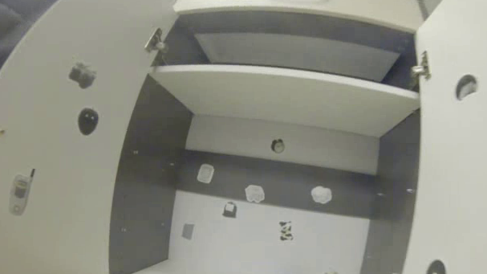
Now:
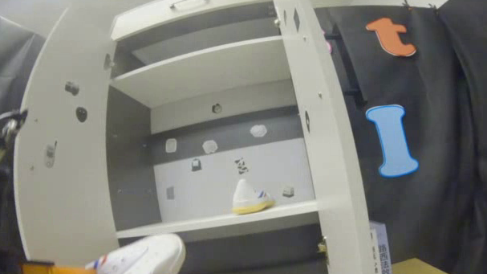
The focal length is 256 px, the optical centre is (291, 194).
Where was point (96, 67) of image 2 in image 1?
[136, 46]
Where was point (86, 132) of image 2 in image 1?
[89, 150]
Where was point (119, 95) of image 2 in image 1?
[158, 90]
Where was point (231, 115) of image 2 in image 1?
[294, 162]
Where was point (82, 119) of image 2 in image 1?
[87, 129]
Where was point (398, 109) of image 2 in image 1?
hidden
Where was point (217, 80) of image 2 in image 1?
[296, 112]
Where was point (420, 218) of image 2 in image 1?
out of view
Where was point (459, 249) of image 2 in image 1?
out of view
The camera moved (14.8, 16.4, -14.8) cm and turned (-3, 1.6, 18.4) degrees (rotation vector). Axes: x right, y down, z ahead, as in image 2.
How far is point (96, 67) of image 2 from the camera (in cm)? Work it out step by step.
Match in image 1: (136, 46)
Lens distortion: too large to triangulate
Depth by eye ≈ 41.3 cm
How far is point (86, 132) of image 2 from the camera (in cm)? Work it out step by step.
Match in image 1: (89, 150)
Lens distortion: too large to triangulate
Depth by eye ≈ 40.4 cm
